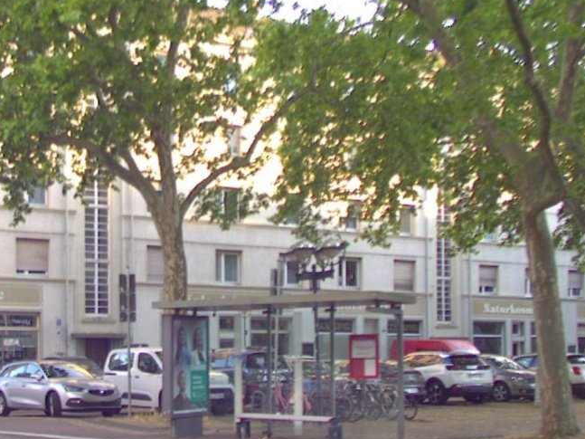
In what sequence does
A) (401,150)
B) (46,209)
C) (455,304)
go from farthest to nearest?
1. (455,304)
2. (46,209)
3. (401,150)

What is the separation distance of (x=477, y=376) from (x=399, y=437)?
39.2 ft

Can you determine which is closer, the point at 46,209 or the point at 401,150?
the point at 401,150

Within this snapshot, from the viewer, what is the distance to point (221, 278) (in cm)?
4426

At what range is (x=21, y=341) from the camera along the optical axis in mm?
37237

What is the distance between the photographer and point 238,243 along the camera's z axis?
44837 millimetres

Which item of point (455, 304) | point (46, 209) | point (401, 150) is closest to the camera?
point (401, 150)

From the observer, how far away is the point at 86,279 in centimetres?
3970

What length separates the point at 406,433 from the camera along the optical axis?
59.6ft

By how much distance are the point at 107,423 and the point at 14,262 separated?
19489 millimetres

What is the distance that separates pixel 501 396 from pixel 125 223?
18281mm

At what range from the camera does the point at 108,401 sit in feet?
69.0

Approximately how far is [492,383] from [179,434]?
15114mm

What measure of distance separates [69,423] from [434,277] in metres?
35.7

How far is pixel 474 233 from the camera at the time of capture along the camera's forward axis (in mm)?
41578

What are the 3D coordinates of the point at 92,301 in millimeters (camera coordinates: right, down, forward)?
(-8856, 3477, 39777)

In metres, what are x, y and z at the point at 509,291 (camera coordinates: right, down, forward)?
(12.07, 4.21, 56.52)

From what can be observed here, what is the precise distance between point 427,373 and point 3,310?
17.7 meters

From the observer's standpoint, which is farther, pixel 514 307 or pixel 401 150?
pixel 514 307

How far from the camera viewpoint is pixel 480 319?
54.8m

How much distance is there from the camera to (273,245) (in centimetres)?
4619

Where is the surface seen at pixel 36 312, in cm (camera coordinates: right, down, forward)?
(-1085, 377, 3760)
